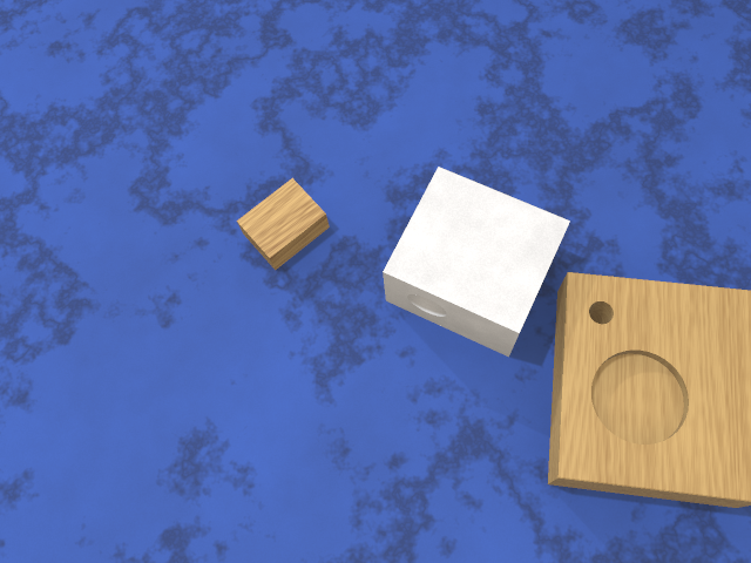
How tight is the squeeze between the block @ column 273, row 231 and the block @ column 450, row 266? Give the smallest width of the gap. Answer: 4.9 centimetres
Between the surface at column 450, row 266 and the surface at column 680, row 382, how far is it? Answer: 12.5 centimetres
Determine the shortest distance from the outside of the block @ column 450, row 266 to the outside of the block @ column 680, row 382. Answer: 0.9 centimetres
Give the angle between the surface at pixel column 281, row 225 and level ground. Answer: 0 degrees
